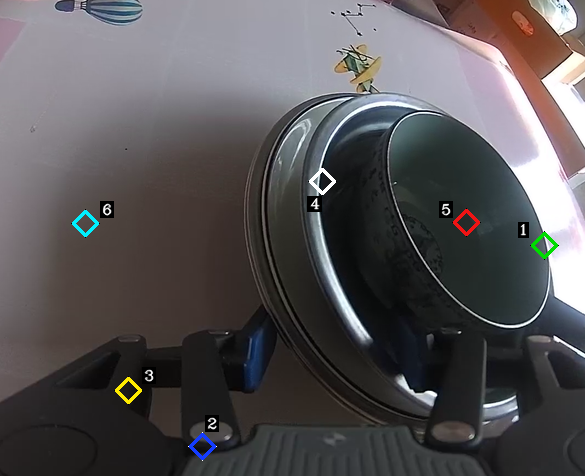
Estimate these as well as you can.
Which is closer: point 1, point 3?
Point 3

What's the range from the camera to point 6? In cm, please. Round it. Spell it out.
Seventeen centimetres

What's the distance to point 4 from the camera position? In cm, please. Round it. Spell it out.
Sixteen centimetres

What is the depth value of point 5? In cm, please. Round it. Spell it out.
Twenty-one centimetres

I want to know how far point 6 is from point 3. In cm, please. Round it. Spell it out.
Twelve centimetres

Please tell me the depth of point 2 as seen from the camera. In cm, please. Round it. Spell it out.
Six centimetres

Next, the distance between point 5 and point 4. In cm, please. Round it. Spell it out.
Ten centimetres

